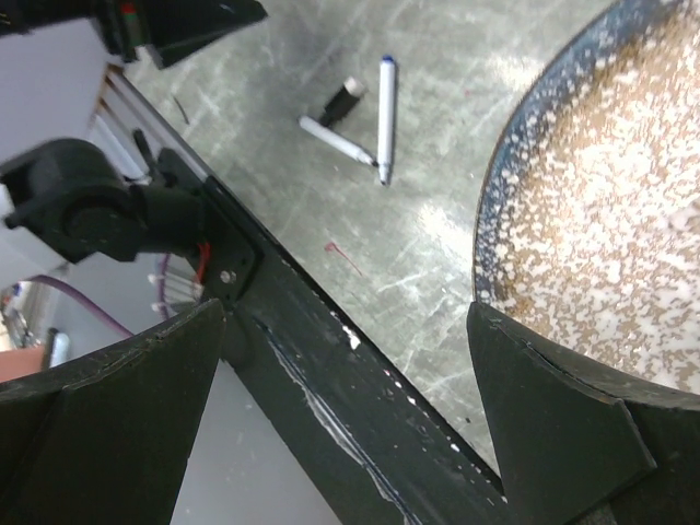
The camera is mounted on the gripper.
which one is more distant the point at (209,56) or the point at (111,451)

The point at (209,56)

How far off is the point at (546,43) from whoever took this picture in inches?

About 9.1 inches

Estimate depth: the point at (504,456). (in inches)

About 4.4 inches

What's the camera's distance to the point at (54,84) in inches?

About 20.8 inches

Checking: how far is the point at (242,94) from my camera right now in inches?

About 15.4 inches

What distance separates the point at (231,201) from the camera in inches?

About 15.7 inches

